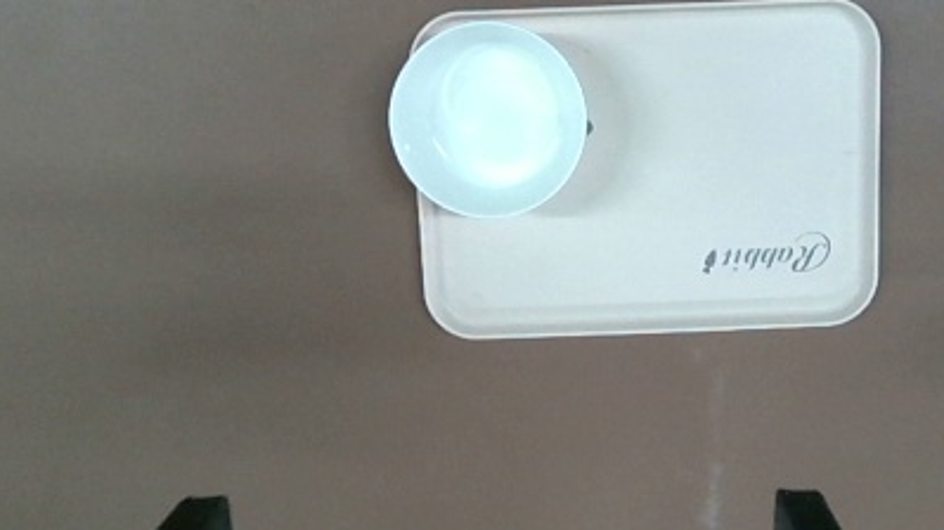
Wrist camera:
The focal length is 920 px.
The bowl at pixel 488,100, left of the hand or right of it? Hmm, left.
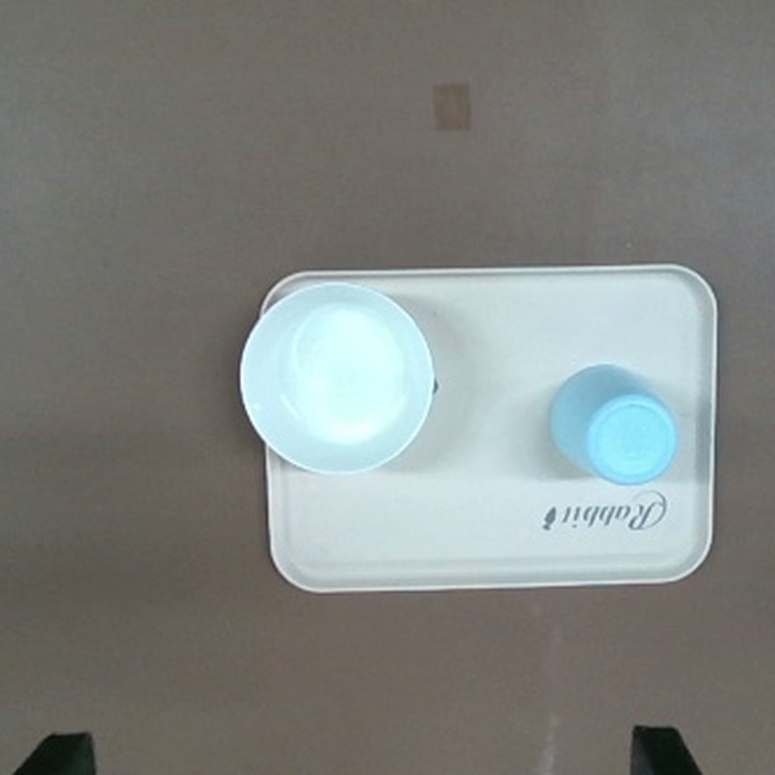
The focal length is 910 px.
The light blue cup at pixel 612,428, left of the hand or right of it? Hmm, right.
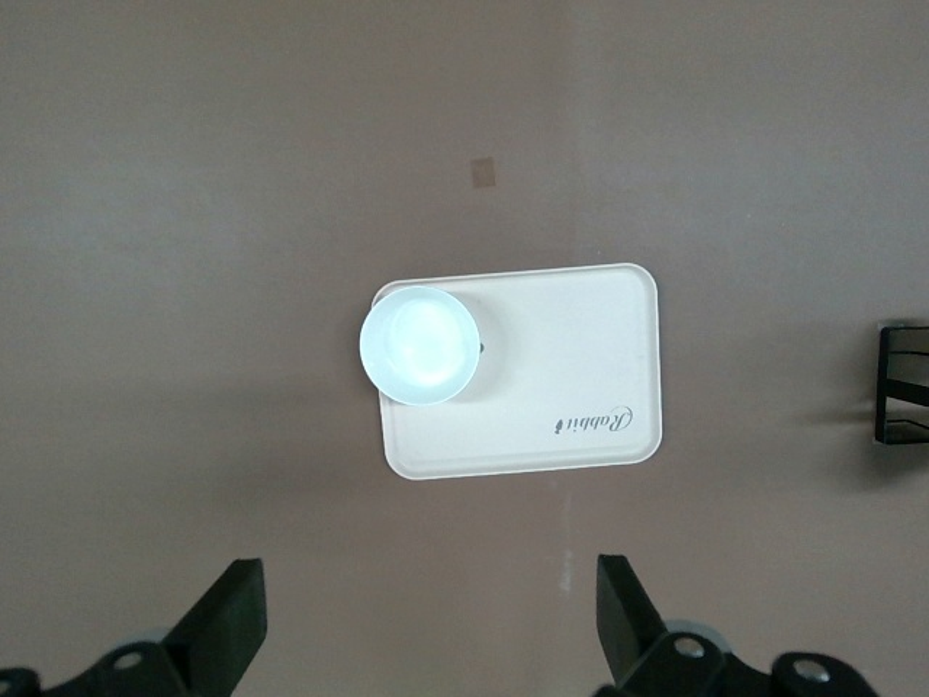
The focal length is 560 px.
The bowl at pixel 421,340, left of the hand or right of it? Hmm, left.
